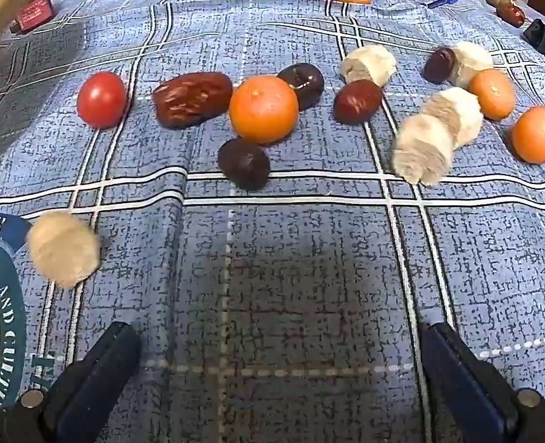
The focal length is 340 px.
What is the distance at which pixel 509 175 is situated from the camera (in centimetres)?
15.0

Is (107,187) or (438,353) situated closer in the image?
(438,353)

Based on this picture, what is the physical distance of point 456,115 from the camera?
141 mm

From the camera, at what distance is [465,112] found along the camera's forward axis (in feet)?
0.467

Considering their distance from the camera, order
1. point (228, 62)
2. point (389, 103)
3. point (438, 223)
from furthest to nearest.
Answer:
point (228, 62) > point (389, 103) > point (438, 223)

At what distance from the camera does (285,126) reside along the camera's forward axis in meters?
0.152

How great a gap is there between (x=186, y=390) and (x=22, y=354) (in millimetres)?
75

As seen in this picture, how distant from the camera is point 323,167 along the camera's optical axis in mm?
154

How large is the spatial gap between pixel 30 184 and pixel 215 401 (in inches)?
6.07

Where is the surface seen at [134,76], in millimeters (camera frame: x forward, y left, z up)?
(200, 94, 98)

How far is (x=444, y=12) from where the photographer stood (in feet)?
0.942

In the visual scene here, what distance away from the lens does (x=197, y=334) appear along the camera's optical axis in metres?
0.112

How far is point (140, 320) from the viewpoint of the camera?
0.114 meters

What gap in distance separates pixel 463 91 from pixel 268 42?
0.136 meters

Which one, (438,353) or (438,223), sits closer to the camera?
(438,353)

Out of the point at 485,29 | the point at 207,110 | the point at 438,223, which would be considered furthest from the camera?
the point at 485,29

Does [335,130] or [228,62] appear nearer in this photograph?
[335,130]

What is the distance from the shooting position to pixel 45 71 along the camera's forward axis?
0.753ft

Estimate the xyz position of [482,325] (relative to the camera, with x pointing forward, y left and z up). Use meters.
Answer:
(0.108, -0.082, -0.041)

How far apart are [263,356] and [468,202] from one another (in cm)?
11.7

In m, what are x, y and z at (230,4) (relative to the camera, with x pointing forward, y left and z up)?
(0.250, 0.038, 0.191)

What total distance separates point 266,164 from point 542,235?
14.2cm

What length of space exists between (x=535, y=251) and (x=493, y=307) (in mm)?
43
